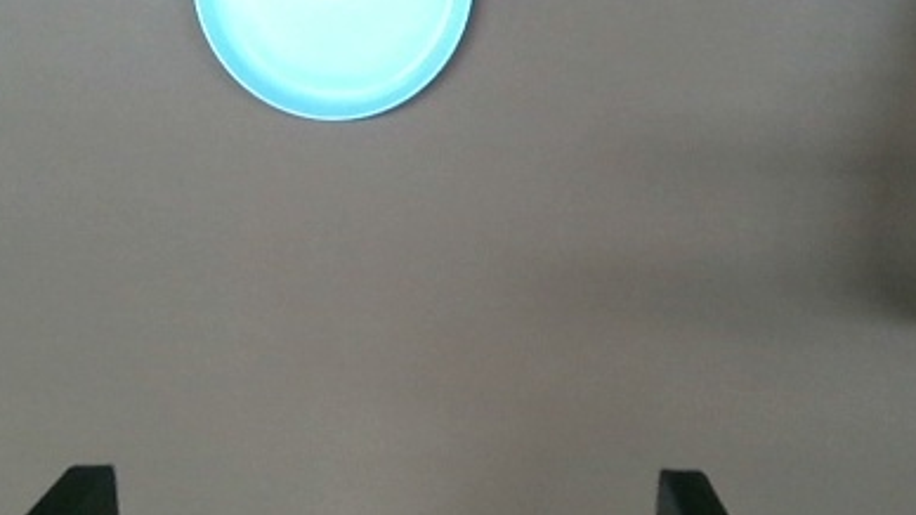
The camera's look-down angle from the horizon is 75 degrees.
